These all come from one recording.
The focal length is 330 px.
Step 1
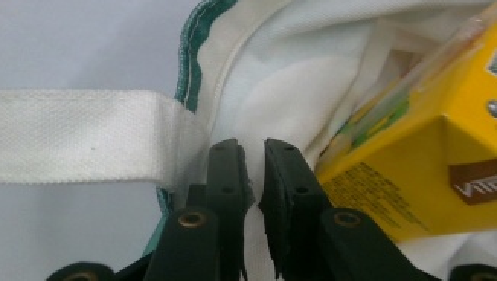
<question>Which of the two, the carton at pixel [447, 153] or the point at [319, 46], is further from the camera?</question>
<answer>point at [319, 46]</answer>
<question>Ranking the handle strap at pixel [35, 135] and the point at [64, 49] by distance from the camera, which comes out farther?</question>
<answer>point at [64, 49]</answer>
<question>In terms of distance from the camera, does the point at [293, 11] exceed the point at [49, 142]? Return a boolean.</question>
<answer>true</answer>
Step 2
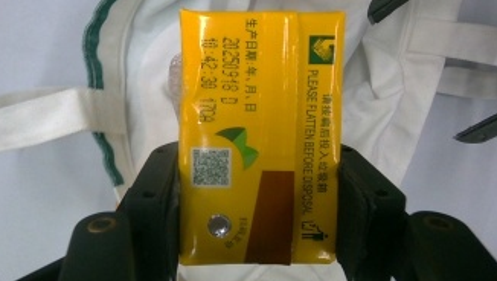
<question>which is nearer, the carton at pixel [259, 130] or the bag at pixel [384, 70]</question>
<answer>carton</answer>
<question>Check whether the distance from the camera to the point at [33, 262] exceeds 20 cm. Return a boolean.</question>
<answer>true</answer>
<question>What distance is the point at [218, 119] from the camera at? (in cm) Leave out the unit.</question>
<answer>8.5</answer>
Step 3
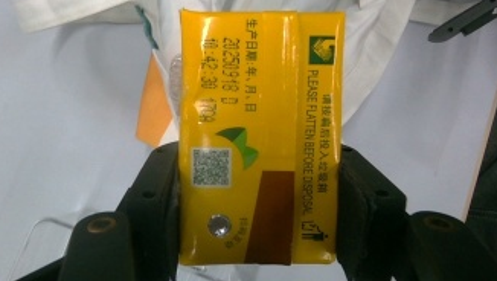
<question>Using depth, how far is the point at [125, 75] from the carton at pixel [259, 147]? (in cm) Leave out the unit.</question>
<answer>25.6</answer>
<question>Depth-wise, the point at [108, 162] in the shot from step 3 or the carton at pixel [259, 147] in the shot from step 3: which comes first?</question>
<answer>carton at pixel [259, 147] in the shot from step 3</answer>
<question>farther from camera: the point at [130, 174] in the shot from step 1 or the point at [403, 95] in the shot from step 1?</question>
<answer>point at [403, 95] in the shot from step 1</answer>
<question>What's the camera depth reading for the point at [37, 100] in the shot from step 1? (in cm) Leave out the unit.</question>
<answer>6.2</answer>
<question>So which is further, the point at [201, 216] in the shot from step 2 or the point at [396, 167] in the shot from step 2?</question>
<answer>point at [396, 167] in the shot from step 2</answer>
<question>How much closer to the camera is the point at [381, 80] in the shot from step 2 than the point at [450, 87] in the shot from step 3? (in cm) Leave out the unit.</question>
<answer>11.1</answer>
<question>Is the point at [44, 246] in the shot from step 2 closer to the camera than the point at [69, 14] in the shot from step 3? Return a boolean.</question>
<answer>false</answer>
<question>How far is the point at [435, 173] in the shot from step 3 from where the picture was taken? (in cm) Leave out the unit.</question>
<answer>34.7</answer>
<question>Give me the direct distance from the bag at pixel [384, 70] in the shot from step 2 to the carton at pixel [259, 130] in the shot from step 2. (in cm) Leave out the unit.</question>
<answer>19.7</answer>
